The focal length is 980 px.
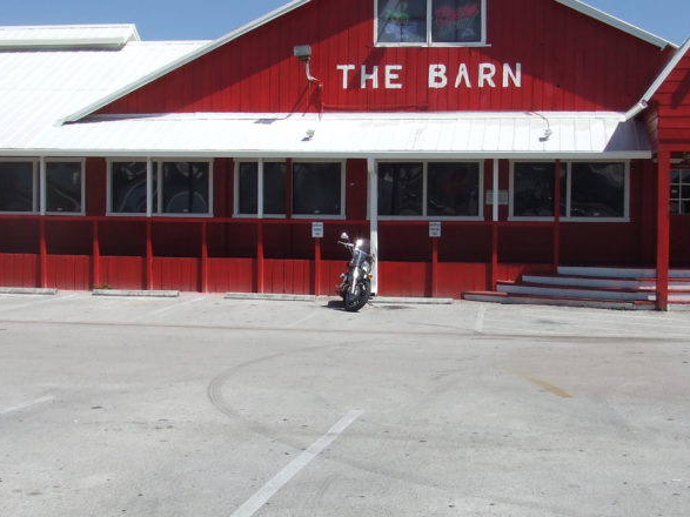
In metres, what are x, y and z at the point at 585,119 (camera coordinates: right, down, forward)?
(4.61, -2.67, 18.81)

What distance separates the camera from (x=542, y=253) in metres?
19.4

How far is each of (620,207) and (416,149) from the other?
4408mm

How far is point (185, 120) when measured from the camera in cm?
1991

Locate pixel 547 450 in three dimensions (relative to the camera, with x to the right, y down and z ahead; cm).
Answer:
(146, 139, 711)

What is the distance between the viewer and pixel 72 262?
19222 millimetres

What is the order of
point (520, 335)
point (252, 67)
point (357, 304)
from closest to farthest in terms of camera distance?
point (520, 335) → point (357, 304) → point (252, 67)

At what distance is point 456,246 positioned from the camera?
19764mm

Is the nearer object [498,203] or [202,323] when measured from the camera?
[202,323]

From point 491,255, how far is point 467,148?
2.25m

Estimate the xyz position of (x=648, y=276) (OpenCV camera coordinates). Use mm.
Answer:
(5343, 321, 17309)

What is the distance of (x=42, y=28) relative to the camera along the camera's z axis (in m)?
26.1

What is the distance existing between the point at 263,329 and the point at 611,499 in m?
9.10

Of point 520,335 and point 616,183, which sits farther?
point 616,183

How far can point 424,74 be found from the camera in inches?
765

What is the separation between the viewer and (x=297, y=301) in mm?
18235

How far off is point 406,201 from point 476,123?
2111mm

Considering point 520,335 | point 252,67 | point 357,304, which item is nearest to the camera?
point 520,335

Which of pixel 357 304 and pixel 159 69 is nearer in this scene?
pixel 357 304

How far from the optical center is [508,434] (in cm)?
763

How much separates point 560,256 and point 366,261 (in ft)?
14.7

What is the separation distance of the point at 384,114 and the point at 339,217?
227cm

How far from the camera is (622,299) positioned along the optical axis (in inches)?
670
